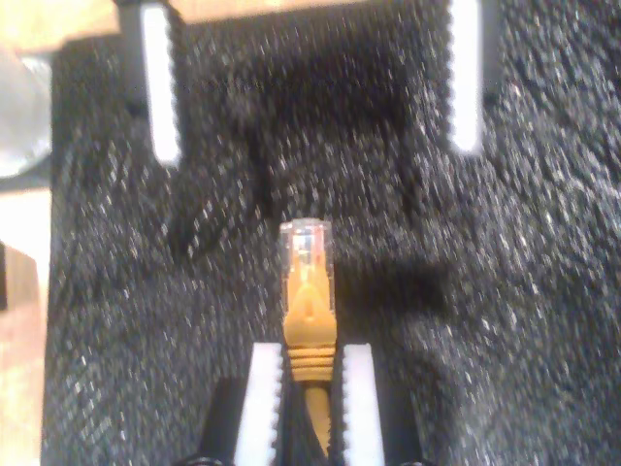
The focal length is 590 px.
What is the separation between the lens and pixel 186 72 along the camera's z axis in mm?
483

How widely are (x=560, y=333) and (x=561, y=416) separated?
54 millimetres

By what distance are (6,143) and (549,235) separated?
473mm

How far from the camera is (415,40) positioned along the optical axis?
0.458 metres

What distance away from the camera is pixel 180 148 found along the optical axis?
0.470m

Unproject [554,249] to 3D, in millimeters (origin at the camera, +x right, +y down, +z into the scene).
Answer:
(164, 13, 411)

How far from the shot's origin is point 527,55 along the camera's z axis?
17.41 inches

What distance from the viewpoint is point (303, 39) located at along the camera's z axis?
1.552 ft

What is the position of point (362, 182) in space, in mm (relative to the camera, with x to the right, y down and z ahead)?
(33, -36, 441)

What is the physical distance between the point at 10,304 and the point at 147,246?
0.204 m

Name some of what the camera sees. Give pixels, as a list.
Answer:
- cable [309,331]

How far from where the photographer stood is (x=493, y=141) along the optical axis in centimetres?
43.3

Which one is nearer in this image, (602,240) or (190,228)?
(602,240)

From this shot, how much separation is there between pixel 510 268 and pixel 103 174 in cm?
32.1

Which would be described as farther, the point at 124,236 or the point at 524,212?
the point at 124,236

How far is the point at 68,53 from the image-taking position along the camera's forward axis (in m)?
0.509

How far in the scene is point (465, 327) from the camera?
408 millimetres
